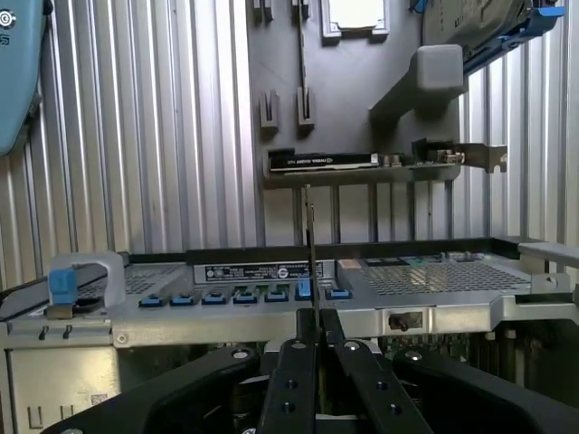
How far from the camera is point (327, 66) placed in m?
0.355

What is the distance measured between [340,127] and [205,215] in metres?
0.166

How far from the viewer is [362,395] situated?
0.081 metres

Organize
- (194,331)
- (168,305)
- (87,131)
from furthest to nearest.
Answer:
1. (87,131)
2. (168,305)
3. (194,331)

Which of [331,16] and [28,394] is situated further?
[331,16]

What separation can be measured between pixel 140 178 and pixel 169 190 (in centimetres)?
3.3

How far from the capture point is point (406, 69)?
35.5 cm

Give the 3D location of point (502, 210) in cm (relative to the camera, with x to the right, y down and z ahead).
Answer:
(22.9, -1.2, 37.7)

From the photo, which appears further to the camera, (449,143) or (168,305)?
(449,143)

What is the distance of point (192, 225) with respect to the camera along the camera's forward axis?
1.231ft

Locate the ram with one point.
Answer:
(312, 253)

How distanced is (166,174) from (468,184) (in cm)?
31.8

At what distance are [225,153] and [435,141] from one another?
0.205 metres

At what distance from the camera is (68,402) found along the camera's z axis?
0.216 meters

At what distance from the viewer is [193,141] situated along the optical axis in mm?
369

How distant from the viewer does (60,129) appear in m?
0.368

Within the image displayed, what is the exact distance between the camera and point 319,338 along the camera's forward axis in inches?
4.89

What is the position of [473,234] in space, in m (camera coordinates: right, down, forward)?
(0.198, 0.014, 0.379)
